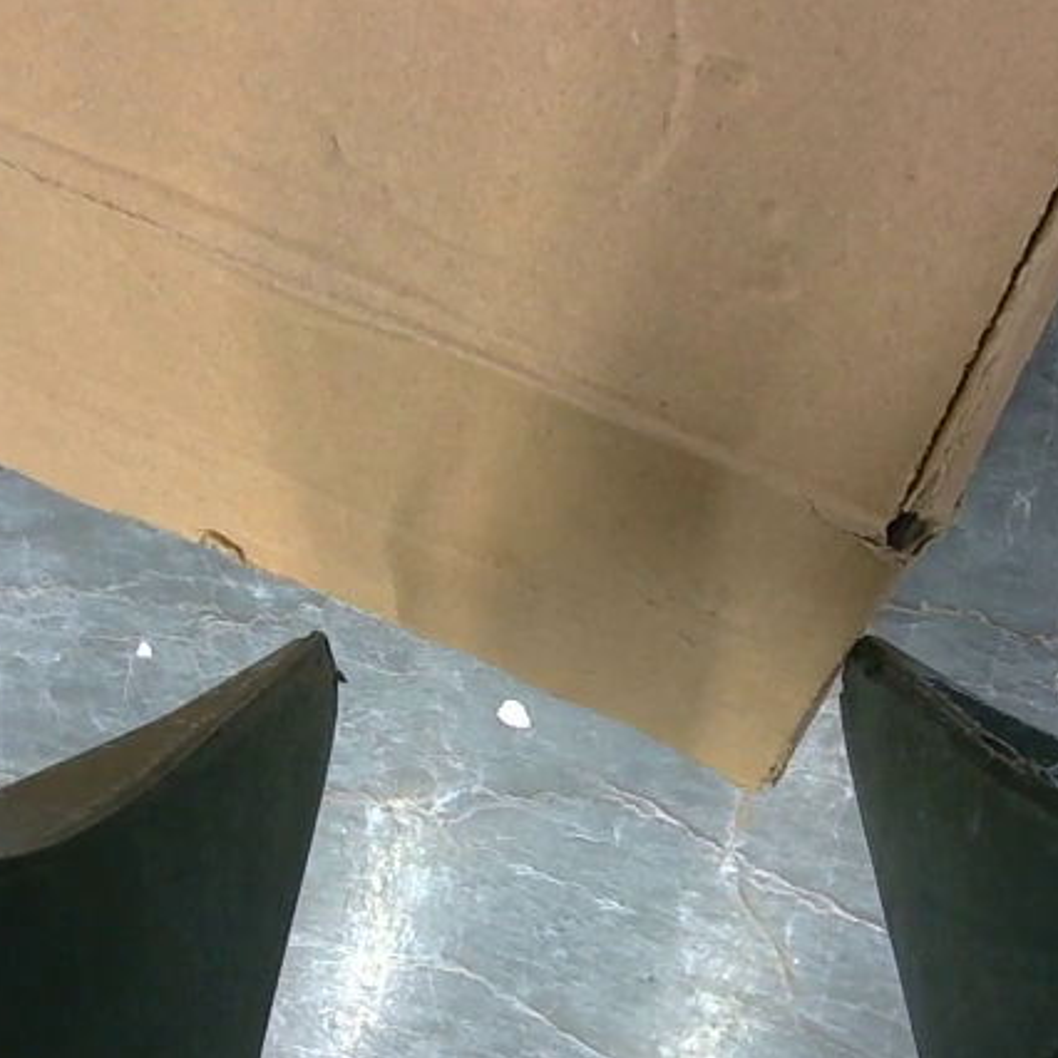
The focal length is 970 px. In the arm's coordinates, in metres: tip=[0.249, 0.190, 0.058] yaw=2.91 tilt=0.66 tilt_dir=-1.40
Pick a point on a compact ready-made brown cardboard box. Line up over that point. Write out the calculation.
Compact ready-made brown cardboard box: pixel (577, 306)
Where the gripper would land: (584, 660)
Gap right in the picture ~ 0.003 m
Gap up in the picture ~ 0.053 m
Picture right, in the arm's axes = (cos(yaw), sin(yaw)) = (cos(2.91), sin(2.91)) = (-0.973, 0.230)
Picture up, in the arm's axes = (-sin(yaw), cos(yaw)) = (-0.230, -0.973)
Move = gap right * picture right + gap up * picture up = 0.003 * (-0.973, 0.230) + 0.053 * (-0.230, -0.973) = (-0.015, -0.051) m
New position = tip + move = (0.249, 0.190) + (-0.015, -0.051) = (0.234, 0.139) m
Distance to move = sqrt((-0.015)**2 + (-0.051)**2) = 0.053 m
Lined up before moving (within 0.02 m)? 0.053 >= 0.02, so no
